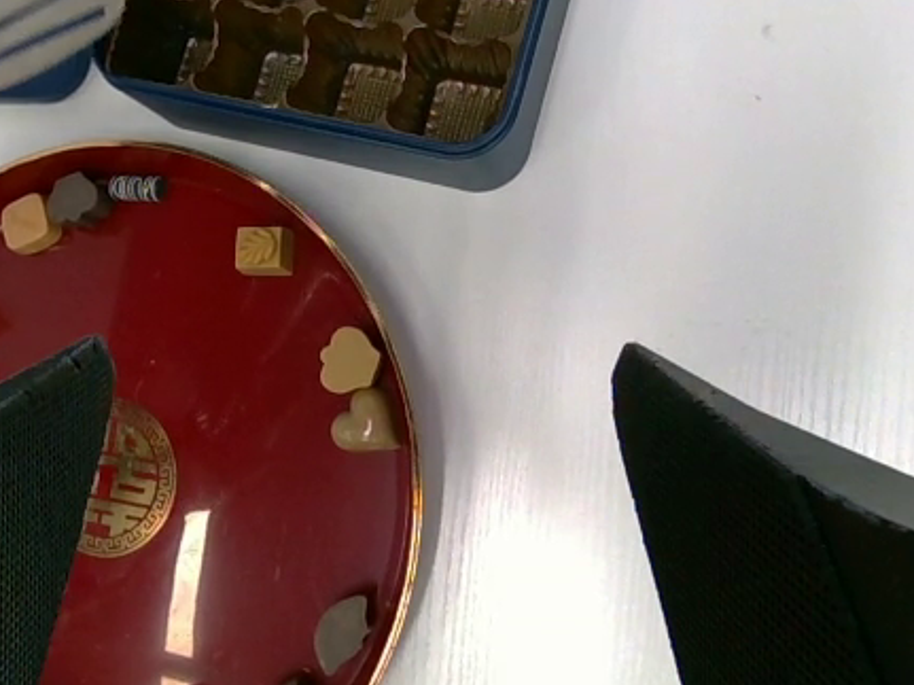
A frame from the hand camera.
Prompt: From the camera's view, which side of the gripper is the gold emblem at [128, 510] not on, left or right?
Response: right

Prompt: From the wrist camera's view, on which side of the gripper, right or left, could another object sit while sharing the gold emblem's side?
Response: left

